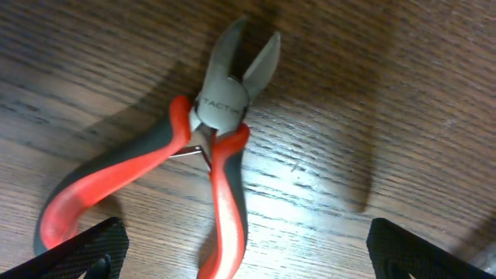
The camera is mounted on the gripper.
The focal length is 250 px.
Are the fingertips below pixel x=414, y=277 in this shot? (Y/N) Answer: N
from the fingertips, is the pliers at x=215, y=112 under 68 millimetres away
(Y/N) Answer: Y
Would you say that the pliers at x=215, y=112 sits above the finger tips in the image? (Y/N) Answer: Y
